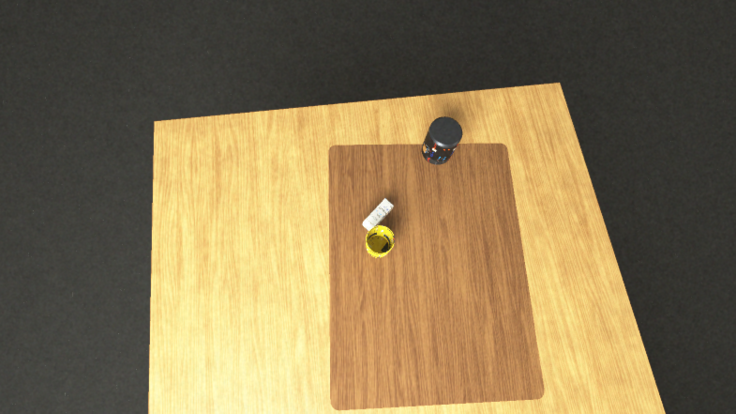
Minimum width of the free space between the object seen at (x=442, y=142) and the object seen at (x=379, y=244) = 0.21 metres
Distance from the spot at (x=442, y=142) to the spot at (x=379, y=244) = 0.26 metres
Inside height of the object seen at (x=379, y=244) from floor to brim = 0.07 metres
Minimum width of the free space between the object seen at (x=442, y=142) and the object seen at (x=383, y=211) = 0.15 metres
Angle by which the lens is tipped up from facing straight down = 16°
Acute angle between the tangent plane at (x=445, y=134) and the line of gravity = 90°
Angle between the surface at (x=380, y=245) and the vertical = 90°
